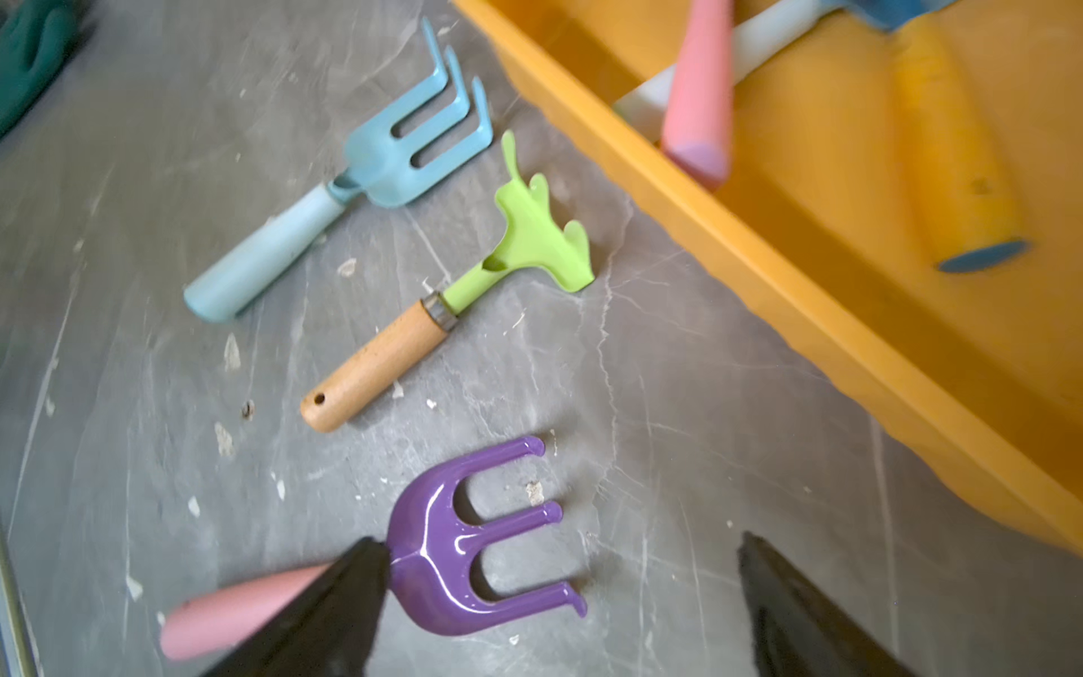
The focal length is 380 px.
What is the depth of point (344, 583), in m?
0.08
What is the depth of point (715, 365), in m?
0.18
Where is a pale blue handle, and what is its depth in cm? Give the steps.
Position in the image: (223, 290)
Edge pixels: (196, 314), (333, 197)
Size in pixels = sqrt((333 - 196)^2 + (314 - 197)^2) = 180 px
Actual size: about 10.5 cm
Depth = focal length * actual size / size in pixels = 380 * 10.5 / 180 = 22.2 cm
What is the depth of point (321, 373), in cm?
22.4
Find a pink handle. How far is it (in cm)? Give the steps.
Position in the image: (697, 128)
Edge pixels: (670, 93), (732, 95)
Size in pixels = sqrt((732 - 670)^2 + (95 - 93)^2) = 62 px
Actual size: about 2.4 cm
Depth = focal length * actual size / size in pixels = 380 * 2.4 / 62 = 14.7 cm
